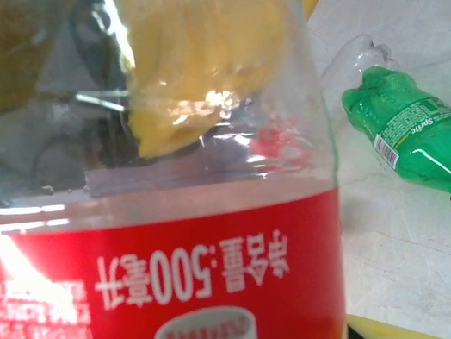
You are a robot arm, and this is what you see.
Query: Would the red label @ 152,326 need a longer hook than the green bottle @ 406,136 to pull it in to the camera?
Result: no
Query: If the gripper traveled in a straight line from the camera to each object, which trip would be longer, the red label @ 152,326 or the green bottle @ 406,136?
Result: the green bottle
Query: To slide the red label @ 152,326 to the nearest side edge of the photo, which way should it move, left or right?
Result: left
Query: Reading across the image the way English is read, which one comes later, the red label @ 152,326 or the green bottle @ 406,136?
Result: the green bottle
